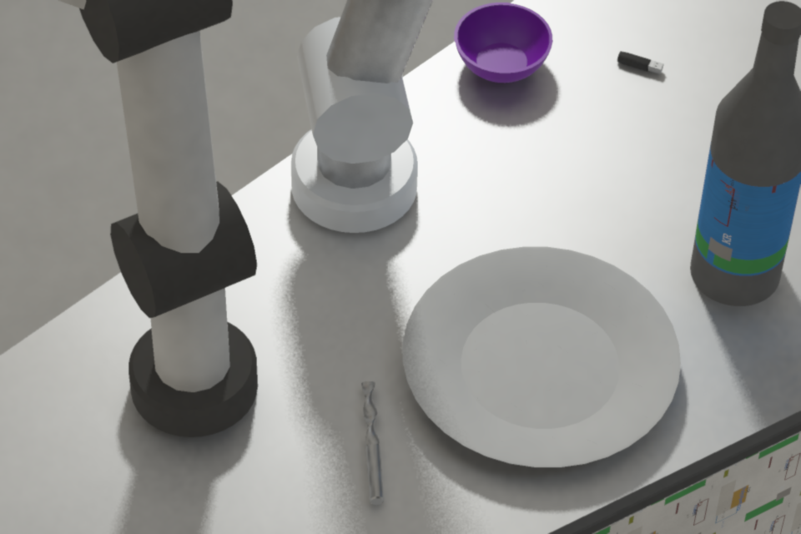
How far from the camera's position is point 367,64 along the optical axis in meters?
1.975

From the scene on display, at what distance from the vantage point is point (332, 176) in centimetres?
208.2

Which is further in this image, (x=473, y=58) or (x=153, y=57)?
(x=473, y=58)

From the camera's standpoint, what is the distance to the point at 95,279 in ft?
9.718

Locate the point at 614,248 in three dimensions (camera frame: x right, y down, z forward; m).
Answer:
(0.181, -0.016, 2.094)

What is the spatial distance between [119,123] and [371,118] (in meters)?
1.172

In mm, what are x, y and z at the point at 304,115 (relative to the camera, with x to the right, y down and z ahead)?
(-121, -192, 3138)

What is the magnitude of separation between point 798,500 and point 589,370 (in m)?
0.528

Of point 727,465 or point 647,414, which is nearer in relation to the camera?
point 727,465

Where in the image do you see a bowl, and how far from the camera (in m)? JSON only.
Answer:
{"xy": [503, 41], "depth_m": 2.240}

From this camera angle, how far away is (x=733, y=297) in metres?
2.047

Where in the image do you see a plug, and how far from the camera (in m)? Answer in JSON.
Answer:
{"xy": [639, 62], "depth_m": 2.220}

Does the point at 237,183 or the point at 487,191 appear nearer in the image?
the point at 487,191

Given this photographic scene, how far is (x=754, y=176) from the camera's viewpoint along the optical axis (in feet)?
6.337

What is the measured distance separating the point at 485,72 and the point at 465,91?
0.114 ft

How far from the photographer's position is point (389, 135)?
202.1 cm

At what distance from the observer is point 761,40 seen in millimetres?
1864

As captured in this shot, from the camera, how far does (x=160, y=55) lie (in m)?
1.679

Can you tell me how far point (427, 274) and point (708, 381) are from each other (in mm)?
252
